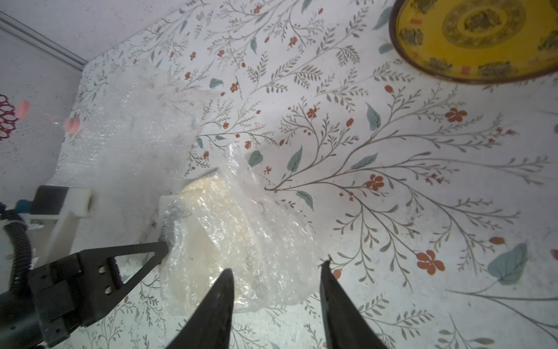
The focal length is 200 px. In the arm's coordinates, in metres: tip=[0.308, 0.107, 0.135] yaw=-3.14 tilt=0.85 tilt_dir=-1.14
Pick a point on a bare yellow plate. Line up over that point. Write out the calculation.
Bare yellow plate: pixel (471, 41)
Where the gripper would land: (329, 256)
Gap right in the picture ~ 0.143 m
Gap up in the picture ~ 0.179 m
Picture right, in the arm's axes = (cos(yaw), sin(yaw)) = (cos(-3.14), sin(-3.14)) = (-1.000, -0.002)
Picture up, in the arm's axes = (-sin(yaw), cos(yaw)) = (0.002, -1.000)
Move = gap right * picture right + gap up * picture up = 0.143 * (-1.000, -0.002) + 0.179 * (0.002, -1.000) = (-0.143, -0.179) m
Target = tip + move = (0.308, 0.107) + (-0.143, -0.179) = (0.165, -0.072) m
Distance to move = sqrt((-0.143)**2 + (-0.179)**2) = 0.229 m
Lined up already (within 0.02 m)? 0.229 >= 0.02, so no
